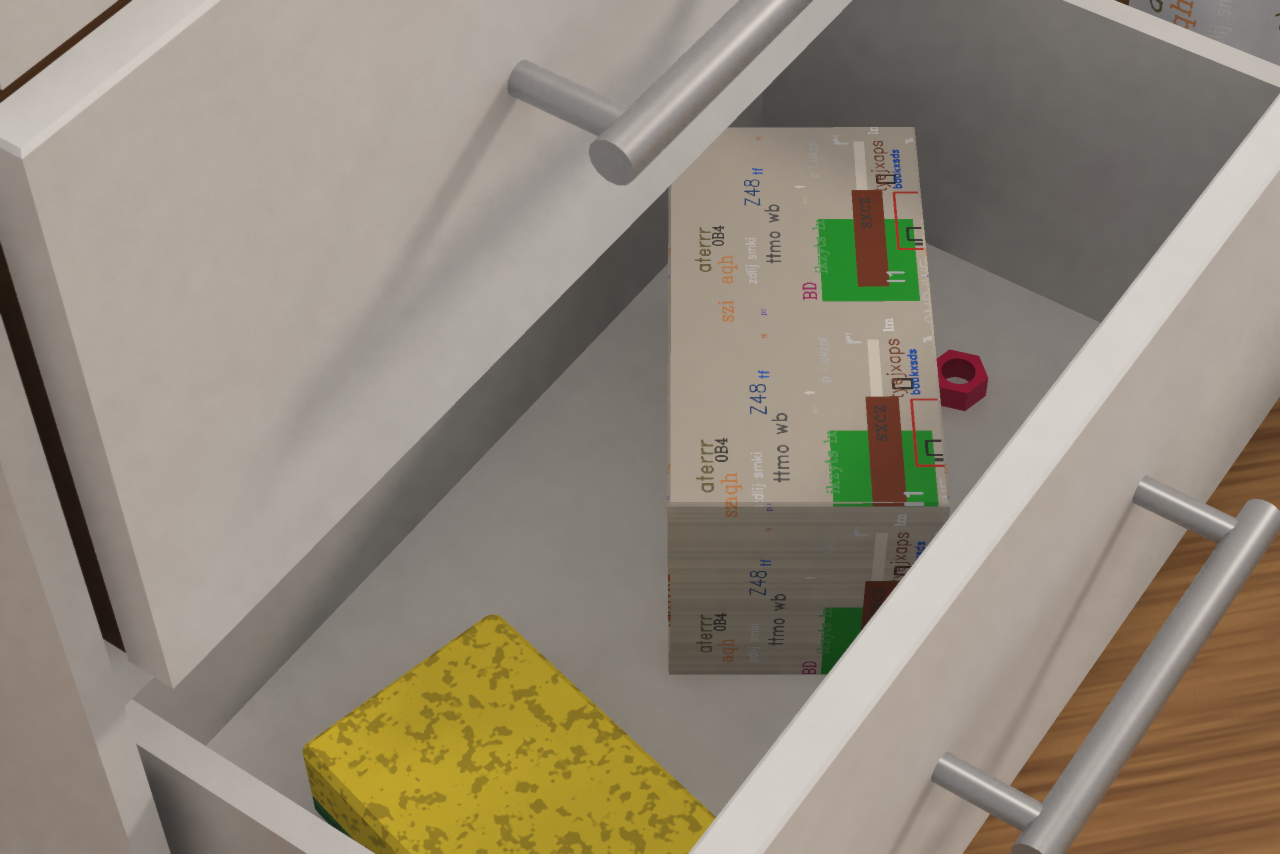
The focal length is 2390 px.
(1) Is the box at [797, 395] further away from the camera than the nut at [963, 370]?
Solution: No.
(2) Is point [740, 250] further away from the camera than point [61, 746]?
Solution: Yes.
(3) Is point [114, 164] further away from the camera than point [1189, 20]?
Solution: No.
